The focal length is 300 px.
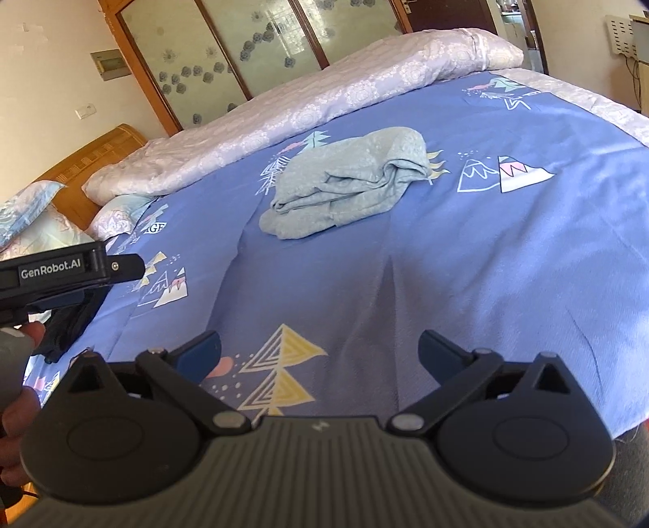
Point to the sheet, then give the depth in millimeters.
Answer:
(467,252), 282 millimeters

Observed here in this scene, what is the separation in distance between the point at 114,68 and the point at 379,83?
2149mm

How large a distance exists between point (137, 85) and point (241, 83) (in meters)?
0.90

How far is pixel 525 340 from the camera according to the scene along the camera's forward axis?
18.4 cm

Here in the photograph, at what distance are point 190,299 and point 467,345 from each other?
38.9 cm

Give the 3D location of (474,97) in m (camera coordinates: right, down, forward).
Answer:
(0.388, -0.406, 0.600)

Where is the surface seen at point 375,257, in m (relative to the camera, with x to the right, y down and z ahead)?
(0.063, -0.004, 0.332)

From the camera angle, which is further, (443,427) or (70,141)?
(70,141)

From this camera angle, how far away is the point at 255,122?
107.3 cm

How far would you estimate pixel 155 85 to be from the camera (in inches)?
76.16

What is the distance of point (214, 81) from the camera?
1978mm

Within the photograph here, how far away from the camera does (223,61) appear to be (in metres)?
1.87

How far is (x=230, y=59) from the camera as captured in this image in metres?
1.88

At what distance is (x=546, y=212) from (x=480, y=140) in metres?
0.24

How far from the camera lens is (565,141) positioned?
1.091ft

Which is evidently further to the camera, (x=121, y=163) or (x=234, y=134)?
(x=121, y=163)

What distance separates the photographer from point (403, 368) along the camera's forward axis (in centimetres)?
21.0

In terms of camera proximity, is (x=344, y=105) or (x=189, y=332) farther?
(x=344, y=105)
